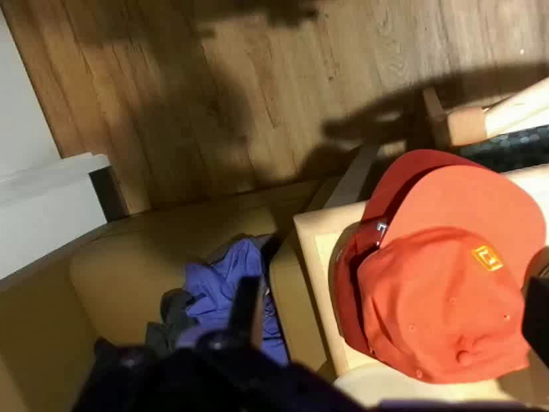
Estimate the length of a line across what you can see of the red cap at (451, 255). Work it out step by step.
Physical span ≈ 23.0 cm
Endpoints: (433, 381), (464, 166)
Span in the image = √((464 - 433)² + (381 - 166)²) = 217 px
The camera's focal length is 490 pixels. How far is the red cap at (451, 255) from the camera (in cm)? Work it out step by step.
Distance from the camera = focal length × physical span / span in the image = 490 × 23.0 / 217 = 51.9 cm
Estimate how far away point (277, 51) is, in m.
1.297
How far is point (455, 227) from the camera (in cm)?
53.5
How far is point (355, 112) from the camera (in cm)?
131.3
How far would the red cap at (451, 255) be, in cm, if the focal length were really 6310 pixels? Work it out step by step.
Distance from the camera = focal length × physical span / span in the image = 6310 × 23.0 / 217 = 668.8 cm
